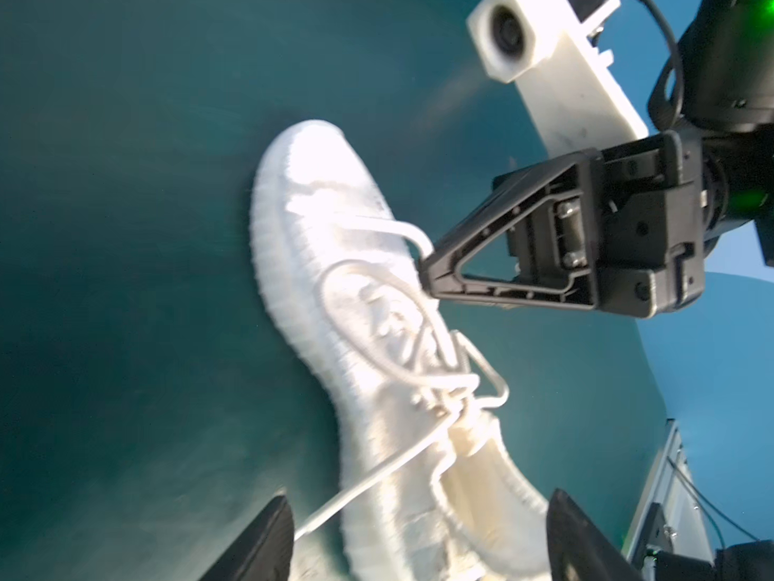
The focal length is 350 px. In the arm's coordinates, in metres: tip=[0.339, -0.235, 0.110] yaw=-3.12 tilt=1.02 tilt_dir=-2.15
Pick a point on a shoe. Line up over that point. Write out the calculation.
Shoe: pixel (337, 260)
Where the gripper would land: (269, 469)
Error right in the image ≈ 0.009 m
Error up in the image ≈ 0.089 m
Image right, in the arm's axes = (cos(yaw), sin(yaw)) = (cos(-3.12), sin(-3.12)) = (-1.000, -0.022)
Image up, in the arm's axes = (-sin(yaw), cos(yaw)) = (0.022, -1.000)
Move = error right * image right + error up * image up = 0.009 * (-1.000, -0.022) + 0.089 * (0.022, -1.000) = (-0.007, -0.089) m
New position = tip + move = (0.339, -0.235) + (-0.007, -0.089) = (0.332, -0.324) m
Length of the move = sqrt((-0.007)^2 + (-0.089)^2) = 0.089 m
Lined up already (within 0.02 m)? 0.089 >= 0.02, so no
